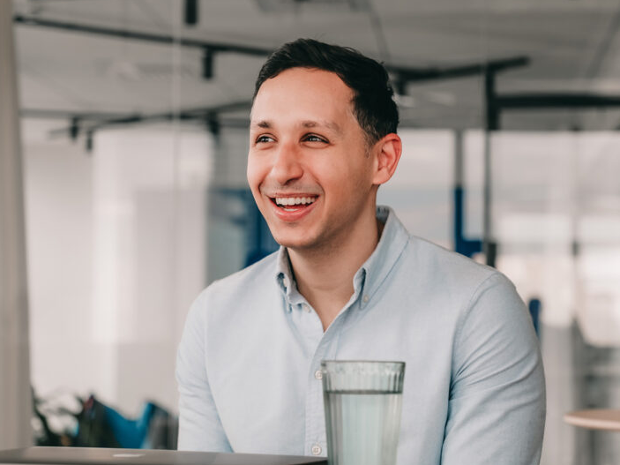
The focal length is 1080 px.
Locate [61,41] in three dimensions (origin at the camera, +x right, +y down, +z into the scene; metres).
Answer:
(-1.02, -0.78, 4.42)

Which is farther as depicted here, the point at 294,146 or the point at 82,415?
the point at 82,415

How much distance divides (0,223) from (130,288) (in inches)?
24.2

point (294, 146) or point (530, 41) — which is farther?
point (530, 41)

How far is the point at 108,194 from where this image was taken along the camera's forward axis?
4406 mm

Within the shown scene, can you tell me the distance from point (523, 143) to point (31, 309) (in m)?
2.10

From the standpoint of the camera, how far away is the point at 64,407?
4404 millimetres

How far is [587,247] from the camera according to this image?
4232mm

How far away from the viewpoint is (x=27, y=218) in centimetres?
446

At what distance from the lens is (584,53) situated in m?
4.20

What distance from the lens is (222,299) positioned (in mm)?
1914

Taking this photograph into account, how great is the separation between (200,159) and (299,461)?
319 cm

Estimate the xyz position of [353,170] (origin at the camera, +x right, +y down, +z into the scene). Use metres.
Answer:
(0.08, -0.11, 1.87)

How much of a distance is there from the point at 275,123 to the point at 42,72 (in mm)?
2804

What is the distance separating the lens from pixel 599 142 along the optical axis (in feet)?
13.8

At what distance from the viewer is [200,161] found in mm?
4368

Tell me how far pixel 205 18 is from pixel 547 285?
1758 mm

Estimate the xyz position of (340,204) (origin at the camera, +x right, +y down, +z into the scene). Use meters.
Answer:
(0.05, -0.05, 1.84)

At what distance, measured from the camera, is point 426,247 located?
6.12ft

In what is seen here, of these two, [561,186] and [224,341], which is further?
[561,186]

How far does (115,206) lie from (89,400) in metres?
0.79
